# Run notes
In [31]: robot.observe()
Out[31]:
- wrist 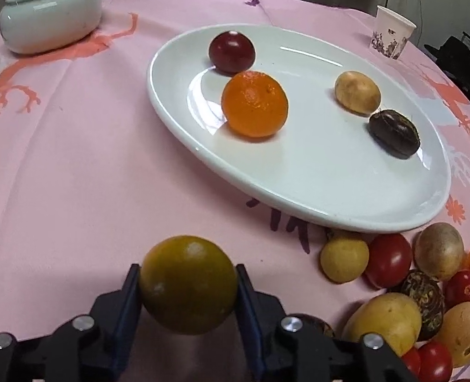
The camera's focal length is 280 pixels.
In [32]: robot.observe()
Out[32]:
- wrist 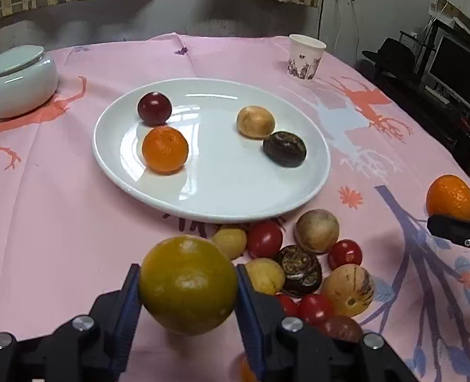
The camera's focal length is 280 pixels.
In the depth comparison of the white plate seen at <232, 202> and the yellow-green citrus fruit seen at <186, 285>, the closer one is the yellow-green citrus fruit.
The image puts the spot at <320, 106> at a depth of 442 mm.
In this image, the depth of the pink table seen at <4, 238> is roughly 181 mm.
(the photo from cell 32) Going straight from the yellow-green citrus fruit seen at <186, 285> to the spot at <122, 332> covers 27 mm.
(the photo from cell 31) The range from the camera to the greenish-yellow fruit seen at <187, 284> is 91 mm.
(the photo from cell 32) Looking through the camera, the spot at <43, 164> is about 249 mm away.
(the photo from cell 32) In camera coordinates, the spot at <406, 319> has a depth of 206 mm.
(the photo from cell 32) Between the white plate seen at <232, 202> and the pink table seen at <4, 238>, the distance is 213 mm.
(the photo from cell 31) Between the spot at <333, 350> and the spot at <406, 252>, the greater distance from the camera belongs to the spot at <406, 252>.
